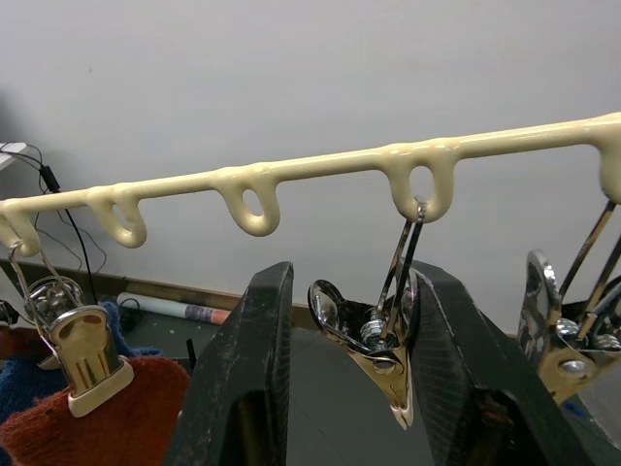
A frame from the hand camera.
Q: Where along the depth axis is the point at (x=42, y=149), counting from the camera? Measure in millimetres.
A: Estimated at 990 mm.
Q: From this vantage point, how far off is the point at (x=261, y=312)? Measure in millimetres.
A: 74 mm.
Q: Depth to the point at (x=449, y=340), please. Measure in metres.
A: About 0.069 m from the camera.
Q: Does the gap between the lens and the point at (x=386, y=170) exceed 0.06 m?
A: yes
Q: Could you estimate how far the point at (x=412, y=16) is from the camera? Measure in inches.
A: Close to 26.2 in.
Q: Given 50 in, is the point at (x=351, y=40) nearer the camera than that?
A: yes
